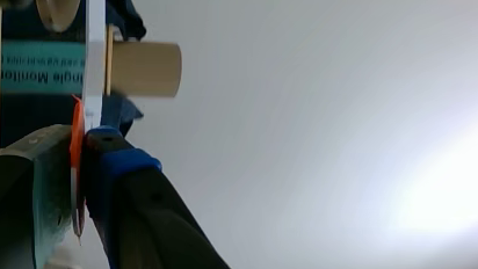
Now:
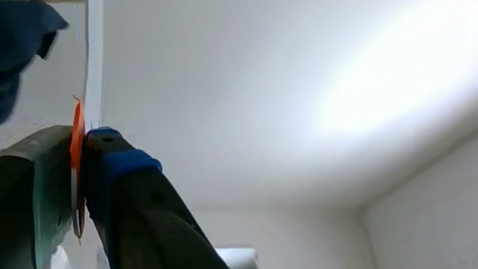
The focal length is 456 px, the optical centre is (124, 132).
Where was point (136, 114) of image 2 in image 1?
[201, 198]
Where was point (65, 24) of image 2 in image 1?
[140, 115]
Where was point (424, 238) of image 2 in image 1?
out of view
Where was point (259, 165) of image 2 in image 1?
[329, 261]
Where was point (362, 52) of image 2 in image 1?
[444, 150]
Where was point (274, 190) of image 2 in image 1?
out of view
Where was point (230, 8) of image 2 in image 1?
[300, 101]
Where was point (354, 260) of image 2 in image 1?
out of view
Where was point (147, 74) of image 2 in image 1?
[214, 160]
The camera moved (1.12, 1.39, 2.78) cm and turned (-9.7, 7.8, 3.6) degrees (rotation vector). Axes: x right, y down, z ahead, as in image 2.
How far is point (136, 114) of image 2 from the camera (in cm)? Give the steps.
Same point in image 1: (201, 198)
Lens distortion: small
Corrected for the turn = (201, 198) rotated by (9.7, -7.8, -3.6) degrees = (139, 117)
Parallax in x = 139 - 136 = 3 px, too small to triangulate
Estimated depth: about 173.4 cm
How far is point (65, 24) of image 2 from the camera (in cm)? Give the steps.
Same point in image 1: (140, 115)
Lens distortion: small
Corrected for the turn = (140, 115) rotated by (9.7, -7.8, -3.6) degrees = (74, 37)
Parallax in y = 37 - 24 = 13 px
Pixels from centre = 37 - 132 = -95 px
Depth = (focal length * move down - pixels from centre * move ahead) / parallax = (456 * 1.39 - (-95) * 2.78) / 13 = (633.84 - (-264.1)) / 13 = 897.94 / 13 = 69.1 cm
